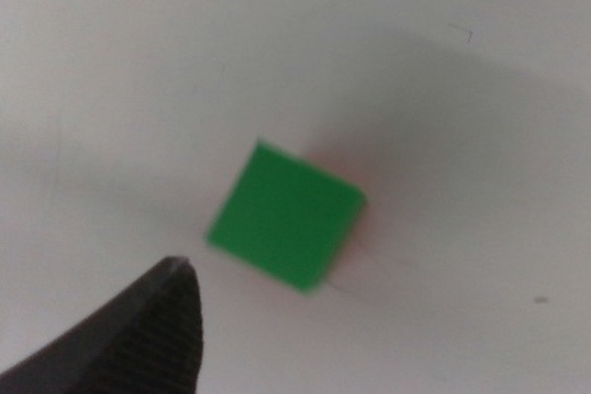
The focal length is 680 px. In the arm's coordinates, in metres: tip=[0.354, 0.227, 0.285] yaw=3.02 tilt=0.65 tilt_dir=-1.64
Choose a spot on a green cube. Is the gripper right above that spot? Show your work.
Green cube: pixel (284, 222)
Going straight down, the gripper lands at: (393, 331)
Offset right in the image ≈ -0.045 m
Offset up in the image ≈ 0.042 m
Image right, in the arm's axes = (cos(yaw), sin(yaw)) = (cos(3.02), sin(3.02)) = (-0.993, 0.121)
Image up, in the arm's axes = (-sin(yaw), cos(yaw)) = (-0.121, -0.993)
Move = offset right × image right + offset up × image up = -0.045 × (-0.993, 0.121) + 0.042 × (-0.121, -0.993) = (0.040, -0.047) m
New position = tip + move = (0.354, 0.227) + (0.040, -0.047) = (0.394, 0.180) m
Length of the move = √(0.040² + (-0.047)²) = 0.062 m
Lined up (within 0.02 m)? 0.062 ≥ 0.02, so no
